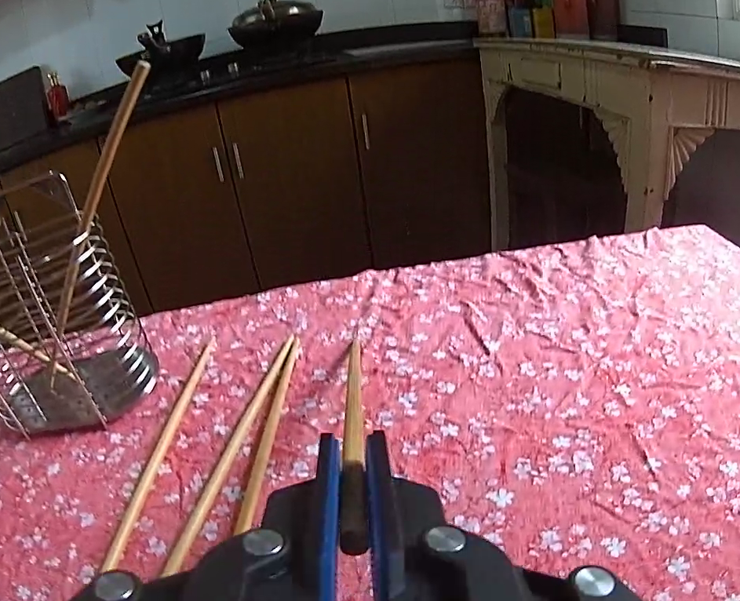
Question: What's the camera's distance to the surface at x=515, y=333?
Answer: 34.1 cm.

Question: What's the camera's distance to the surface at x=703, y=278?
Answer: 38.0 cm.

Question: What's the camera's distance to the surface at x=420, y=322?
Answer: 36.4 cm.

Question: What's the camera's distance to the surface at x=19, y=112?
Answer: 145.3 cm.

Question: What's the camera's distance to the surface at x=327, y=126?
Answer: 132.0 cm.

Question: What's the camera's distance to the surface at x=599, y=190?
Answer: 105.9 cm.

